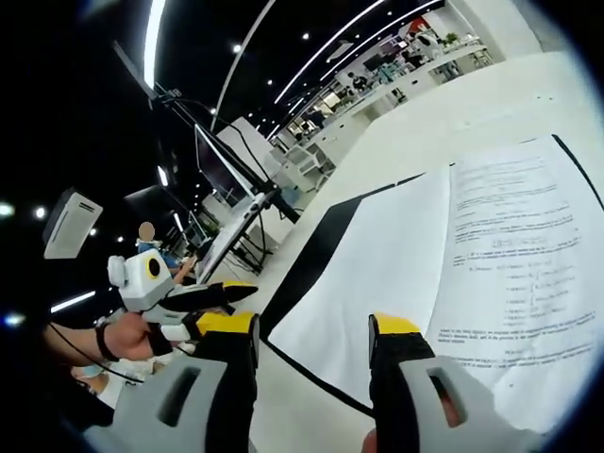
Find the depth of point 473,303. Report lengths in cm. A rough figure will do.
Approx. 10 centimeters
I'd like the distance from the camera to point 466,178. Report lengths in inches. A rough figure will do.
Approx. 7 inches
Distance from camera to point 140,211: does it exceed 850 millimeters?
Yes
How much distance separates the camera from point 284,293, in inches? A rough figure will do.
Approx. 13 inches
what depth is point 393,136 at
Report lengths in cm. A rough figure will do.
Approx. 51 centimeters
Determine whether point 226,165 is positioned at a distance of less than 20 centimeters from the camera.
No
